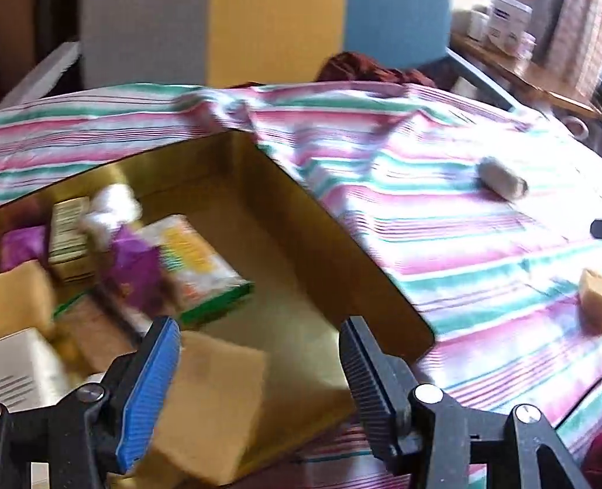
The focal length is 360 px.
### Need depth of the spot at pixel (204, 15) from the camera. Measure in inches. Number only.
30.9

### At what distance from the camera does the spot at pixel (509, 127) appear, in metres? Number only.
0.675

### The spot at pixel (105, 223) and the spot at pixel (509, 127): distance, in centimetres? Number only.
79.2

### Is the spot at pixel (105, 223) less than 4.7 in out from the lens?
No.

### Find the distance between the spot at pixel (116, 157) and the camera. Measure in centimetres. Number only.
37.2

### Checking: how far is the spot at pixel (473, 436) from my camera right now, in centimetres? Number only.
7.0

